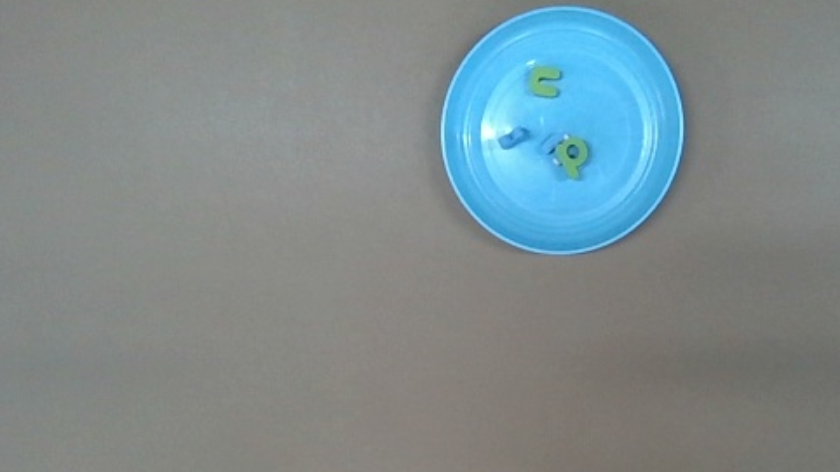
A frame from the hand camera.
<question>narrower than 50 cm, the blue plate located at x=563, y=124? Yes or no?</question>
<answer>yes</answer>
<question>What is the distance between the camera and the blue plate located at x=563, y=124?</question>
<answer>57.4 cm</answer>
